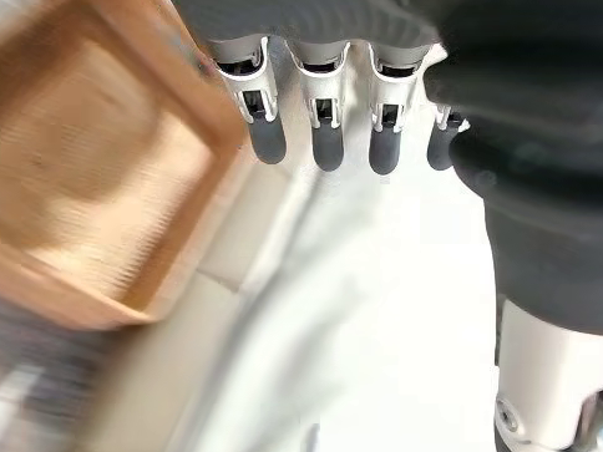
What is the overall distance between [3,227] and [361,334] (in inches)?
16.33

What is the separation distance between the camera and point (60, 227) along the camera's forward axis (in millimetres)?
513

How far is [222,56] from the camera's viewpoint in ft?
0.397

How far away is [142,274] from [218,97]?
29.3 cm

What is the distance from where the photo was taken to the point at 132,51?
61.5cm

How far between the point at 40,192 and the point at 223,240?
214 mm

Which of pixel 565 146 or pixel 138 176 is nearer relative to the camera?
pixel 565 146

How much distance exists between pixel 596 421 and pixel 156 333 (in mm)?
466

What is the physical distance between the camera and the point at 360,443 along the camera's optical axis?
36.5cm

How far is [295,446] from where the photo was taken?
0.373 meters

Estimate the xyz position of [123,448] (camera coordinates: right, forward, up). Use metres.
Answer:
(-0.176, 0.404, -0.224)

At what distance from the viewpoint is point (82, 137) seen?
55.6cm

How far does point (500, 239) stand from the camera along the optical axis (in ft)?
0.200

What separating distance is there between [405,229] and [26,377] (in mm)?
547

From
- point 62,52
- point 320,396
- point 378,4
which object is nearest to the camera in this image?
point 378,4

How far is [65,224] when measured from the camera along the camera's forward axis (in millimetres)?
517

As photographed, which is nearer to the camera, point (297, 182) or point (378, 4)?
point (378, 4)

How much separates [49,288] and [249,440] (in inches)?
10.73

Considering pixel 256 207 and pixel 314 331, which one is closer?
pixel 314 331

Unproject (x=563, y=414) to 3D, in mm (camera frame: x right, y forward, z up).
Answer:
(46, 62, -33)

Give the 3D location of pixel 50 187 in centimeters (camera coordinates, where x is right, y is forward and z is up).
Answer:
(-30.0, 51.7, 4.6)

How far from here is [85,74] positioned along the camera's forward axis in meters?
0.577

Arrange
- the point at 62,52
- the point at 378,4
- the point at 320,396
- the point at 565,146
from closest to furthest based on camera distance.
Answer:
the point at 565,146 → the point at 378,4 → the point at 320,396 → the point at 62,52
